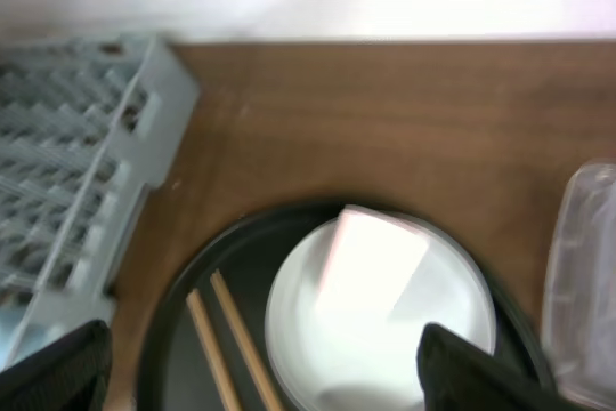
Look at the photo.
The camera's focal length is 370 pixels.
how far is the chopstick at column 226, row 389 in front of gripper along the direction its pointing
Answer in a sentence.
In the gripper's forward direction, the gap from the tips to the chopstick at column 226, row 389 measures 7.0in.
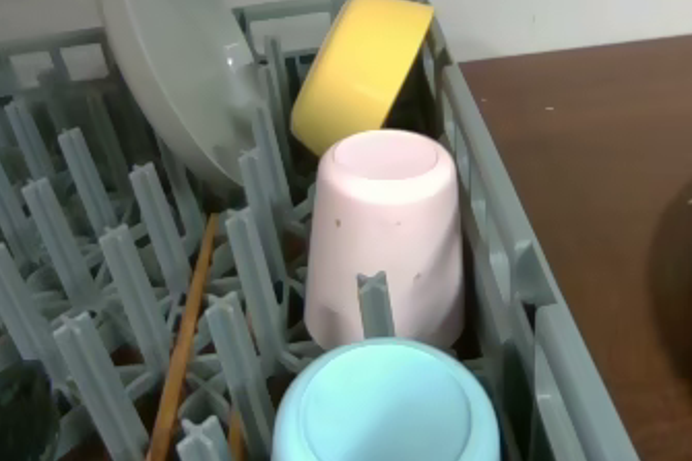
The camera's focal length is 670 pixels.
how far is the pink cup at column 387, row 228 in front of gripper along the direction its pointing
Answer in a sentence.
In the gripper's forward direction, the gap from the tips to the pink cup at column 387, row 228 measures 6.0in.
